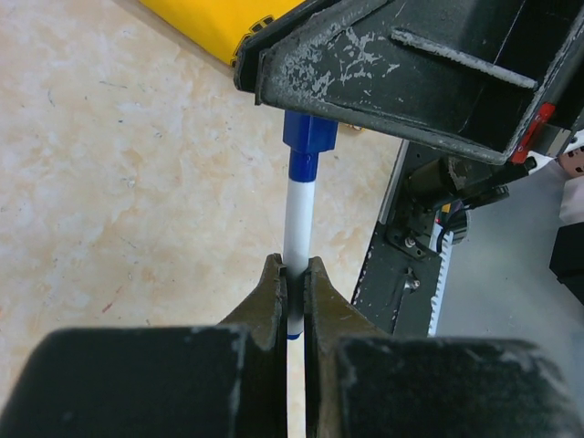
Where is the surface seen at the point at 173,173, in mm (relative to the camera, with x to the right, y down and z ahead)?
(-121, -45, 351)

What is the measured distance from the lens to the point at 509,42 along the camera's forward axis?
4.22 inches

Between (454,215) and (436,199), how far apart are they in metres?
0.087

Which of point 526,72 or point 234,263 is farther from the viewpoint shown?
point 234,263

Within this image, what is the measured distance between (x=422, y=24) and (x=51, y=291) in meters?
0.314

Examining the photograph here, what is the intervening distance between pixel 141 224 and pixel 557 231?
0.706 meters

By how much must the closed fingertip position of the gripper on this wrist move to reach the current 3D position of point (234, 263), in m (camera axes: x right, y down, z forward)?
(-0.064, 0.024, 0.208)

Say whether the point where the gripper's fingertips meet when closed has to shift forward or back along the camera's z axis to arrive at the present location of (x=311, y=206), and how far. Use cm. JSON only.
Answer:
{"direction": "back", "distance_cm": 3.1}

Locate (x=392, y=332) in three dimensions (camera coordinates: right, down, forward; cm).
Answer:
(11.4, 13.4, 42.2)

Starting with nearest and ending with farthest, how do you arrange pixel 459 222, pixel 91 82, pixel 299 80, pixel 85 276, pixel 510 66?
pixel 299 80 < pixel 510 66 < pixel 85 276 < pixel 91 82 < pixel 459 222

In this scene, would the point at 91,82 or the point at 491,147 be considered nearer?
the point at 491,147

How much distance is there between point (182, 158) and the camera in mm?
359

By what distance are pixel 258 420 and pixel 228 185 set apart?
0.336m

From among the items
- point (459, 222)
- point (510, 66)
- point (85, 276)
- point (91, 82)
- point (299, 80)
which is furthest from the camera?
point (459, 222)

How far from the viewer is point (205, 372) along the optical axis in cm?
3.2

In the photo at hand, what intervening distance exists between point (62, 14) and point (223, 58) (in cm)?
15.5

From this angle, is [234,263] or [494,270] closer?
[234,263]

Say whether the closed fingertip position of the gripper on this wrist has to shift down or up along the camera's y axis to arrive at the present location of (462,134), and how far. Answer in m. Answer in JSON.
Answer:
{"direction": "up", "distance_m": 0.047}

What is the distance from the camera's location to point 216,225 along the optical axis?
1.176 feet

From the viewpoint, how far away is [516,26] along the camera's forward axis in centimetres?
10.5

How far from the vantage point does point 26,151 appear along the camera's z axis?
0.970ft

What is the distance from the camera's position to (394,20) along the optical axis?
8.9 centimetres

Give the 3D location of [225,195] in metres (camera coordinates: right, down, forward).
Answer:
(-0.074, -0.025, 0.371)

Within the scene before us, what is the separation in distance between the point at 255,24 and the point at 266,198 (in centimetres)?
18.8

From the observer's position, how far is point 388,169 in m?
0.496

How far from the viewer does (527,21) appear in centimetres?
10.3

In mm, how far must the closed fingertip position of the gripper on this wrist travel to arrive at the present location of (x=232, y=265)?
218
